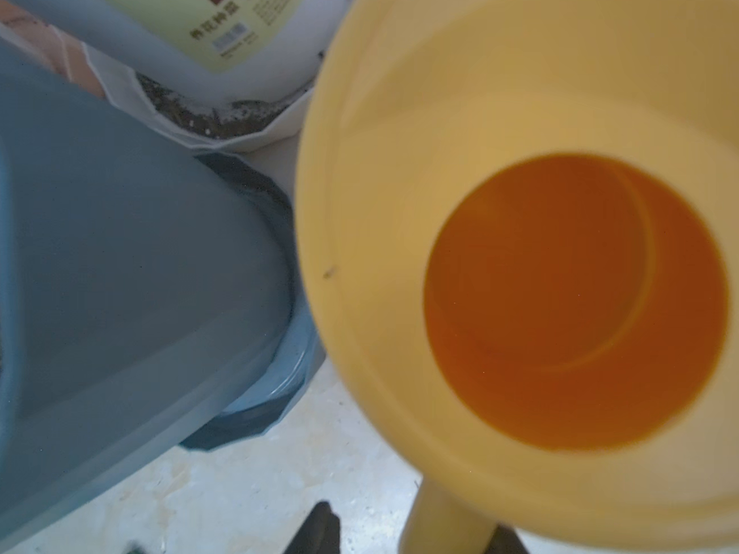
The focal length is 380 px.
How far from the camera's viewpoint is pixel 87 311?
0.262ft

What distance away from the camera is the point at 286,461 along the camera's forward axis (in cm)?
20.3

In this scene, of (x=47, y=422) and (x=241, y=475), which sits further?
(x=241, y=475)

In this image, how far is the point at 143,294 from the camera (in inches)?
3.64

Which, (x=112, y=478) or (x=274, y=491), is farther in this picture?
(x=274, y=491)

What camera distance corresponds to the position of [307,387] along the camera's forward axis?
7.63 inches

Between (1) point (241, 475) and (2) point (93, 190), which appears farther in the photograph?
(1) point (241, 475)

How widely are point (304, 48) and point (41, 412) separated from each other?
14.2cm

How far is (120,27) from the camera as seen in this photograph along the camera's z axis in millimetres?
123

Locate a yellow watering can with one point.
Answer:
(635, 223)

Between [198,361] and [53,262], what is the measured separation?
1.72 inches

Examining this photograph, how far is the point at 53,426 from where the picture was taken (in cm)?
7.5

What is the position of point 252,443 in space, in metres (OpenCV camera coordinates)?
(-0.061, 0.084, 0.209)

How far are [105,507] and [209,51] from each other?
0.25 metres

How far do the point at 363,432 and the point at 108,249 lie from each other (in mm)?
139

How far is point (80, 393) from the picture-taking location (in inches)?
3.09

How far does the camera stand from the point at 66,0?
4.32 inches

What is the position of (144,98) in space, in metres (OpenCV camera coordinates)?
(-0.114, -0.085, 0.213)
